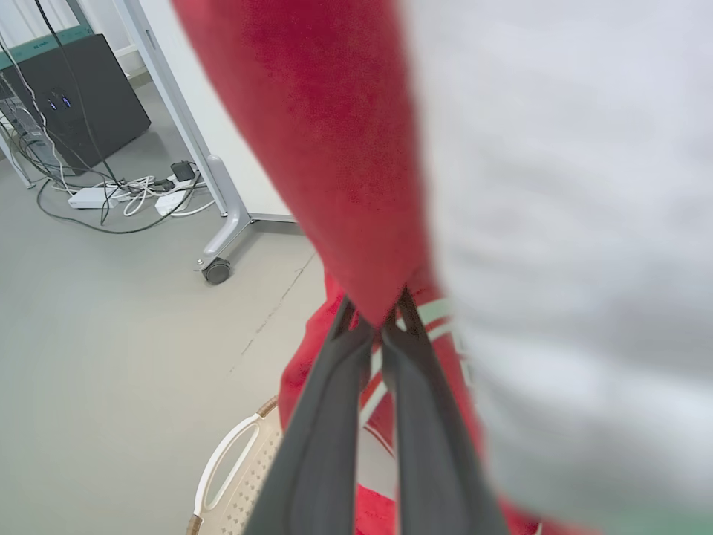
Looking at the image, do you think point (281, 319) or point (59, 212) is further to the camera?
point (59, 212)

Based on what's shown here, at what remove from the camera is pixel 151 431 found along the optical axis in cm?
65.3

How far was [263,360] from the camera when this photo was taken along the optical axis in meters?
0.71

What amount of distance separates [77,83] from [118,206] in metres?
0.68

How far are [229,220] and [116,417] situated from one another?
492 mm

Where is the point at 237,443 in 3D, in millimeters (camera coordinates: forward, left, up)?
(603, 195, -289)

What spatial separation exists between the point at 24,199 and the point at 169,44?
4.450ft

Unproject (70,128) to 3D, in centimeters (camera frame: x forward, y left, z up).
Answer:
(153.0, 118.8, 57.9)

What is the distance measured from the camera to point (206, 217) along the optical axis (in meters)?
1.16

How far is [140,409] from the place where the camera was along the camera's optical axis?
692mm

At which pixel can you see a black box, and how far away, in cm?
(79, 89), 159.4 cm

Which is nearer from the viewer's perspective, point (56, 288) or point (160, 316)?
point (160, 316)

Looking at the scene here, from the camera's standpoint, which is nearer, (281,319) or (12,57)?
(281,319)

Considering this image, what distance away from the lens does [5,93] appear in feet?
4.42

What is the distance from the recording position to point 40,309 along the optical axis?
3.212 feet

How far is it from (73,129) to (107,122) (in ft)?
0.82

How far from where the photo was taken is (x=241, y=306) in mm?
835

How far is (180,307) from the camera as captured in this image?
0.87m
